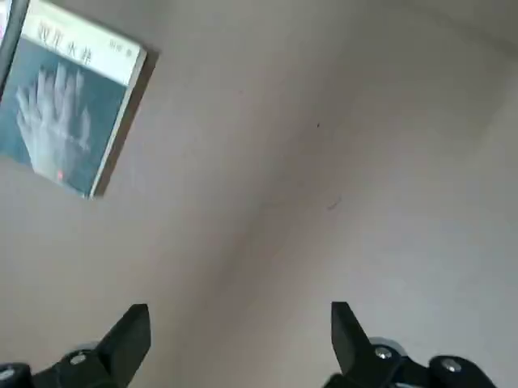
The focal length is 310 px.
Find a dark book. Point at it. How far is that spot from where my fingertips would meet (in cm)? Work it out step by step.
Where the fingertips would meet: at (242, 305), depth ≈ 15.6 cm
Dark book: at (69, 112), depth ≈ 41.5 cm
Forward = object depth - fingertip depth = 41.5 - 15.6 = 25.9 cm
Right of the fingertips ≈ -24.6 cm
Down from the fingertips ≈ -16.5 cm
Distance = √(forward² + right² + down²) = √(25.9² + (-24.6)² + (-16.5)²) = 39.3 cm
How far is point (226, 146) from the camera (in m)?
0.396
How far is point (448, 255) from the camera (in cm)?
37.5
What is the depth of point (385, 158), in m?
0.370
